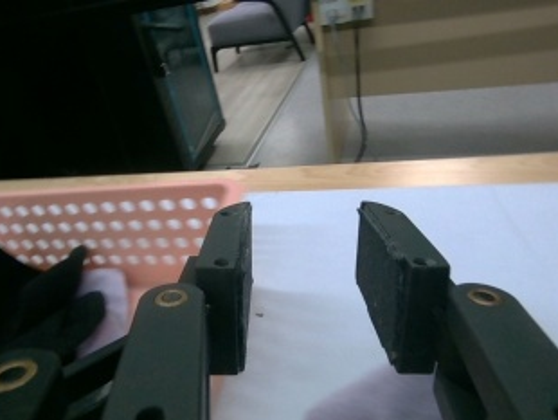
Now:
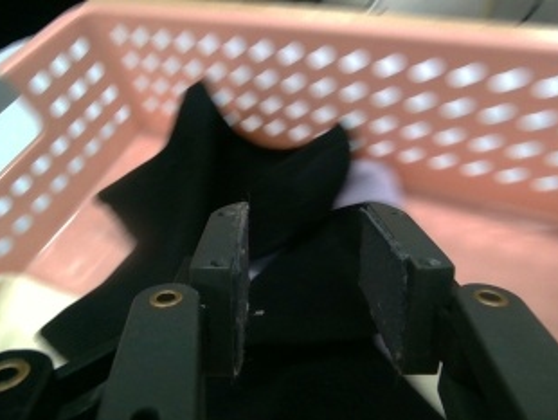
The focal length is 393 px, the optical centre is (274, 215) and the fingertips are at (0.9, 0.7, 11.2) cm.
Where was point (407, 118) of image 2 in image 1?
[133, 235]
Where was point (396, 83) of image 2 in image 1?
[128, 215]
